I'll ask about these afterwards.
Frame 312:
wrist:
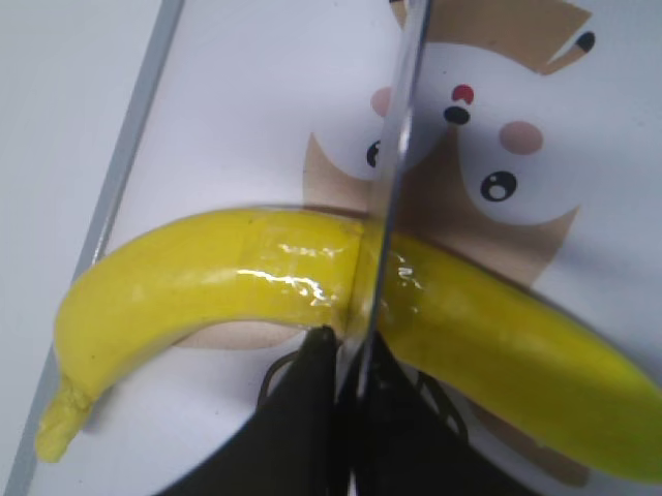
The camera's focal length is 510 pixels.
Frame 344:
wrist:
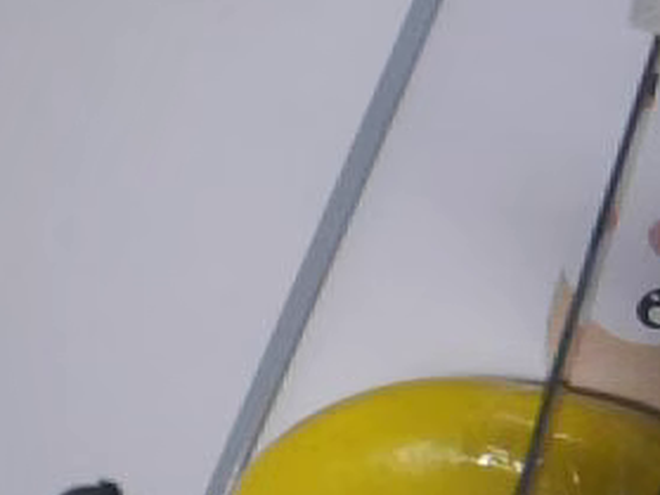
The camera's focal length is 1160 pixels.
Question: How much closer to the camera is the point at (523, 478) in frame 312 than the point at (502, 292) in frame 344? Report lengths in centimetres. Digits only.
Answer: 13.3

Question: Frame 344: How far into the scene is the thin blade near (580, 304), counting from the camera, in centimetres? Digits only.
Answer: 28.0

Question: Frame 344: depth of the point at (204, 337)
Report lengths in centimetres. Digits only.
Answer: 31.2

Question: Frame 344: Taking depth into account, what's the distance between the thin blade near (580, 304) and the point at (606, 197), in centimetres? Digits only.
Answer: 2.7

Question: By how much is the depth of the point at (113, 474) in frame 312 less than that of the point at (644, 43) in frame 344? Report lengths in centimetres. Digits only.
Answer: 12.7

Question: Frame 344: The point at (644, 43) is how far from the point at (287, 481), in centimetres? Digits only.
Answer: 13.9

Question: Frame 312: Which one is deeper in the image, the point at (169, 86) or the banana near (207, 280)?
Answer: point at (169, 86)

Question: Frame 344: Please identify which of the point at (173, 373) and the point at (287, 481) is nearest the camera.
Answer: point at (287, 481)

